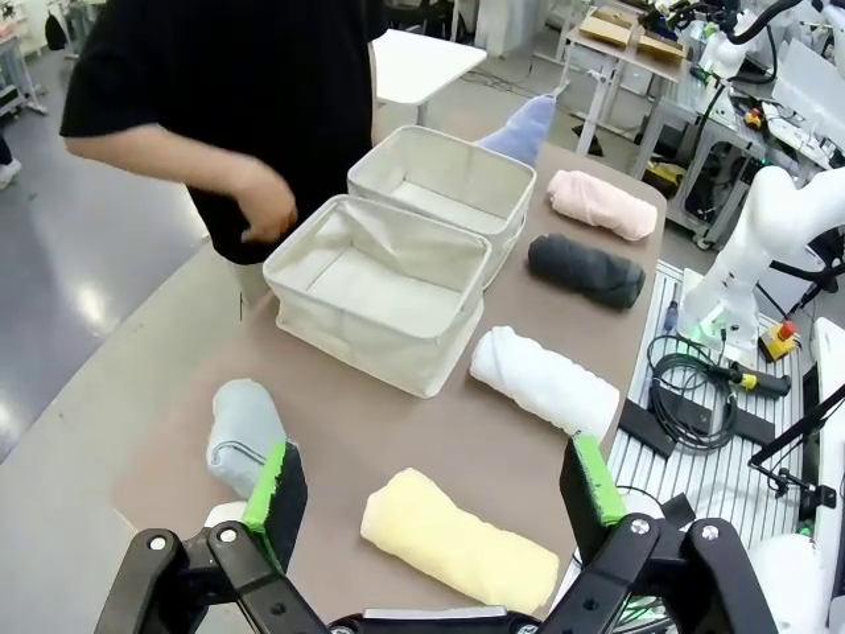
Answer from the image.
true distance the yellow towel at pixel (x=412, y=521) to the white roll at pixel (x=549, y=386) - 25.8 centimetres
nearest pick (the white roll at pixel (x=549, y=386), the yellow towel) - the yellow towel
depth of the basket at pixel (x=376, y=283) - 79.2 centimetres
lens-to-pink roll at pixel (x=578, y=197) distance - 90.3 centimetres
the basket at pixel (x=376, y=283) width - 31.9 centimetres
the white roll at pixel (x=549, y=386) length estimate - 21.6 centimetres
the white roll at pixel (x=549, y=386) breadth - 9.1 centimetres
